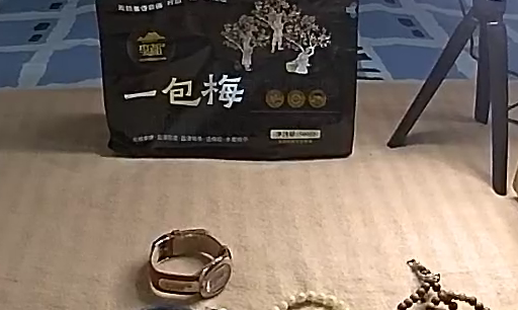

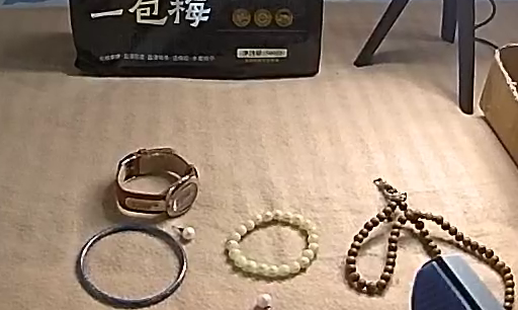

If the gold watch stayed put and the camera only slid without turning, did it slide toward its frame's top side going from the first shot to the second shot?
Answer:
no
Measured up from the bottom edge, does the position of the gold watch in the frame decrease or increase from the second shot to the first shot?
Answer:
decrease
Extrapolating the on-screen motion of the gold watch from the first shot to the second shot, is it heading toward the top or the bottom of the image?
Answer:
the top
